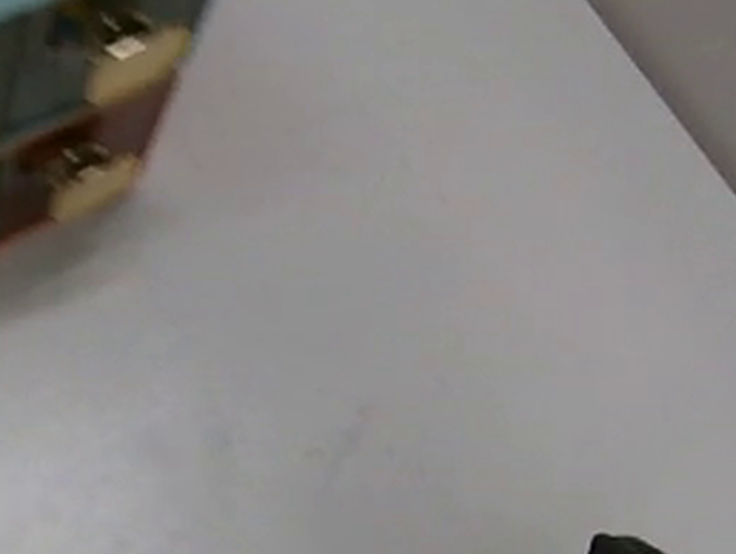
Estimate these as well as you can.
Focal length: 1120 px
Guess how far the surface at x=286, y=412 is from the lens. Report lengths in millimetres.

about 462 millimeters

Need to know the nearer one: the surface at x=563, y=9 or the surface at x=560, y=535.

the surface at x=560, y=535

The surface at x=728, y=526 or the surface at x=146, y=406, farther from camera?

the surface at x=728, y=526

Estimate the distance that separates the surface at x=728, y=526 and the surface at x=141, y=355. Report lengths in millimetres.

about 288 millimeters

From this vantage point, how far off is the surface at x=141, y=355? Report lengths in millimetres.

about 448 millimeters

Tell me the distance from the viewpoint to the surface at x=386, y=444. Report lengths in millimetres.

about 474 millimeters

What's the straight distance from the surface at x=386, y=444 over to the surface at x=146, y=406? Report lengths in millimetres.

about 104 millimeters

